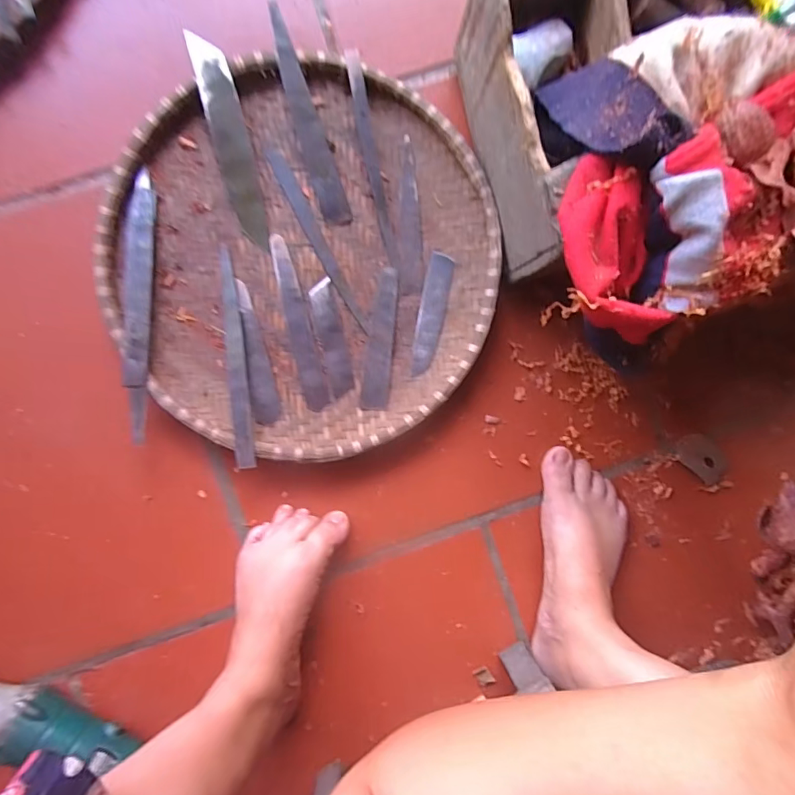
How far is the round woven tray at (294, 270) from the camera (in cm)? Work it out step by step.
Edge pixels: (299, 53), (296, 461)
Real size ≈ 35.9 cm
Size in pixels = √((299 − 296)² + (461 − 53)²) = 408 px
Focal length ≈ 470 px
Distance from the camera = focal length × real size / size in pixels = 470 × 35.9 / 408 = 41.4 cm
